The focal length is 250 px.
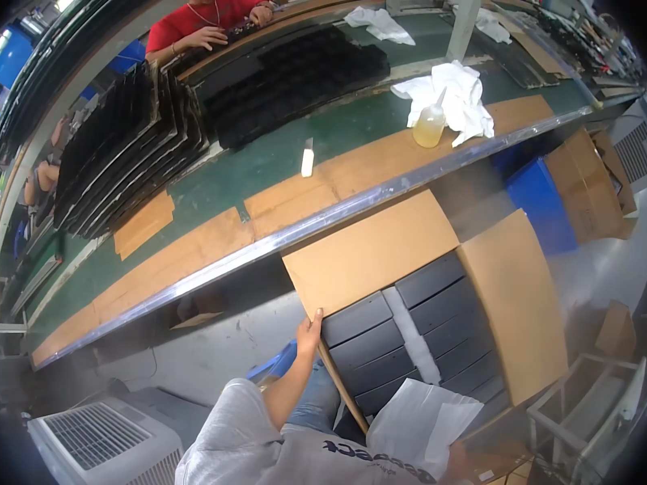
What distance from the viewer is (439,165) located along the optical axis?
0.503 metres

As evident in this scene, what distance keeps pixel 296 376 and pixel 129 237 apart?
2.043 ft

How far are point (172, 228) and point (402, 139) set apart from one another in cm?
61.8

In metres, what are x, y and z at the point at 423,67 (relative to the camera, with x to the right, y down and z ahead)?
(0.299, -0.513, 0.552)

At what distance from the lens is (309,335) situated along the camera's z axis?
522 millimetres

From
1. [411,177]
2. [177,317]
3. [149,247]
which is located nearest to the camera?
[411,177]

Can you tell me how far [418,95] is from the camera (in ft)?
1.594

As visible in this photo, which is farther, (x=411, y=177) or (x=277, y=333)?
(x=277, y=333)

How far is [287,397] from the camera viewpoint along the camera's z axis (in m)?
0.370

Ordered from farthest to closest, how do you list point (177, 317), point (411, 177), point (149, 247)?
point (177, 317) > point (149, 247) > point (411, 177)

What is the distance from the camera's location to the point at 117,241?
23.22 inches

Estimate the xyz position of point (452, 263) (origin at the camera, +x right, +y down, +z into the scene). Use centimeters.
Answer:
(31.5, 5.0, 54.5)

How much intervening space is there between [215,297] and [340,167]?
3.304 ft

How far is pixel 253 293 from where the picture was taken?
4.056ft

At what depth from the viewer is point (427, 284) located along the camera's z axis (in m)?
0.547

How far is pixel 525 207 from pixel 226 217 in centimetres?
140.5

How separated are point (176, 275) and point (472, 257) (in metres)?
0.732

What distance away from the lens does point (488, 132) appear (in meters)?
0.489

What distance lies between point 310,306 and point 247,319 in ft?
2.789

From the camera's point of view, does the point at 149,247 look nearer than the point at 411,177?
No

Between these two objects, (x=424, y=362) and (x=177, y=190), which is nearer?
(x=424, y=362)

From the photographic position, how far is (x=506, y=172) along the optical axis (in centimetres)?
108.5

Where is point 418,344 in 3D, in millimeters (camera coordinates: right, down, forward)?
(231, 244, 534)
